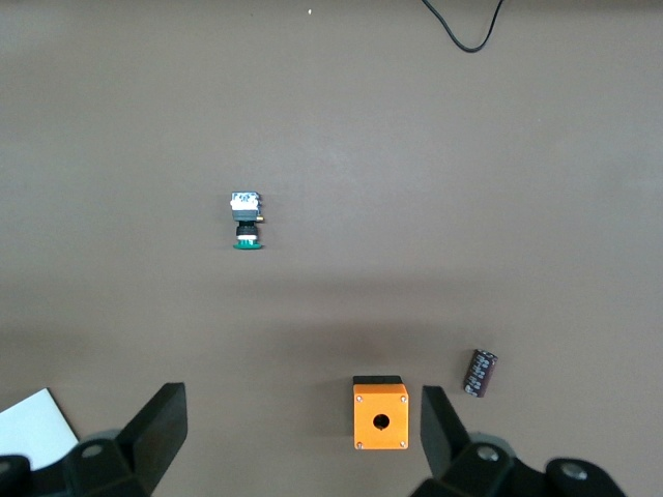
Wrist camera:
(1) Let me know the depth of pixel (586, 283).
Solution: Looks like 57.7 centimeters.
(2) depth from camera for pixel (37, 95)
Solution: Pixel (37, 95) sits about 55.9 centimeters away.
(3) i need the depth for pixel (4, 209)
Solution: That's 57.3 centimeters.
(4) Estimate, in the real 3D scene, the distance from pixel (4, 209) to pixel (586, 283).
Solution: roughly 84.9 centimeters
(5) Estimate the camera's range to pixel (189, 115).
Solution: Roughly 56.0 centimeters.
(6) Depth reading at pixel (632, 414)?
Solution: Estimated at 59.4 centimeters.
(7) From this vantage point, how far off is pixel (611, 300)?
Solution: It's about 57.9 centimeters away.
